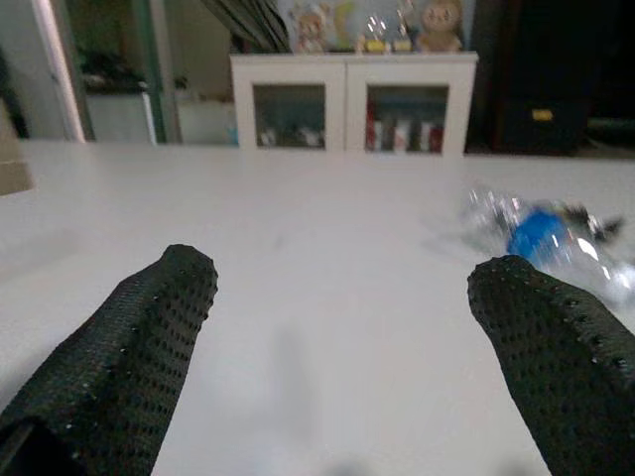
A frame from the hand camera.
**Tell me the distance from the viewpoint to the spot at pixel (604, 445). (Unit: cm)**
roughly 6.2 cm

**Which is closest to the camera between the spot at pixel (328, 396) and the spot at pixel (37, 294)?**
the spot at pixel (328, 396)

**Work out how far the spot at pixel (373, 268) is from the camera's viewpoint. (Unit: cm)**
roughly 34.2 cm

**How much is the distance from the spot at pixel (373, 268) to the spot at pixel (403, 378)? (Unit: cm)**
roughly 12.8 cm

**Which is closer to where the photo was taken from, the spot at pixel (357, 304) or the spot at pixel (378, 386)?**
the spot at pixel (378, 386)

